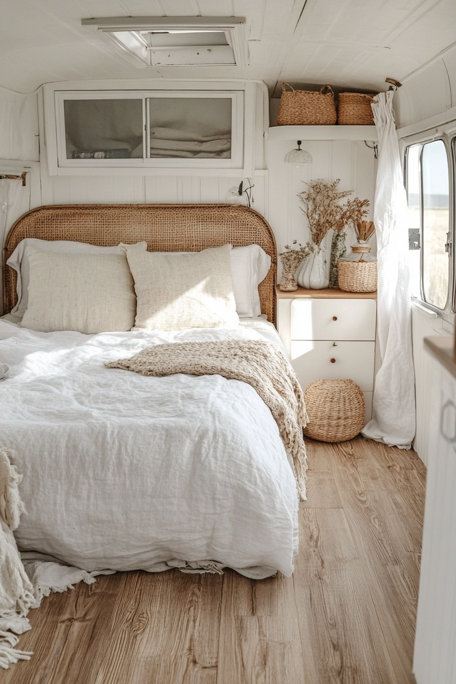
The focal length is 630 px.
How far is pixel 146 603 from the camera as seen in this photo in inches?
81.7

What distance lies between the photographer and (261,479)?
6.92ft

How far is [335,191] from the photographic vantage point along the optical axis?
13.3 feet

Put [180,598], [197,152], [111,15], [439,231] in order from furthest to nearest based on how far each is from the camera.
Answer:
1. [197,152]
2. [439,231]
3. [111,15]
4. [180,598]

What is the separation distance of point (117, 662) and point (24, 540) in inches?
21.9

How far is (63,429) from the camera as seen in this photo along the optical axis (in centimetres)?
214

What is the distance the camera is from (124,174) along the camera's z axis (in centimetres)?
400

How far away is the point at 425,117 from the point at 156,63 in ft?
4.50

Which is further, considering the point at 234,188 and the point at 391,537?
the point at 234,188

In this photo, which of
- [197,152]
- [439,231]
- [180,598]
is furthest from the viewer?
[197,152]

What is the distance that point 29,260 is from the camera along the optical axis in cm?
376

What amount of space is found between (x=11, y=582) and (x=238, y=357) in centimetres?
132

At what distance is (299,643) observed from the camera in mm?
1893

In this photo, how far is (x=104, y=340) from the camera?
333 centimetres

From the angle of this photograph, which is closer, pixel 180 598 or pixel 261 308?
pixel 180 598

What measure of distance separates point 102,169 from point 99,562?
261 centimetres

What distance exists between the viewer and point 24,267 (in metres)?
3.95

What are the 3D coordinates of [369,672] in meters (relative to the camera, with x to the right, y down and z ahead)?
(0.39, 0.92, 1.76)

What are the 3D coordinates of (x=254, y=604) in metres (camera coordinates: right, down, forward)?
(0.09, 0.87, 2.09)

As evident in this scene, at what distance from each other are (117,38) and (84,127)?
125 cm

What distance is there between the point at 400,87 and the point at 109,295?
1949 millimetres

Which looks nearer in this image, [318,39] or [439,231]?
[318,39]

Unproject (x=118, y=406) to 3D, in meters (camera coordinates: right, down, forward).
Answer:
(-0.40, 0.24, 2.35)
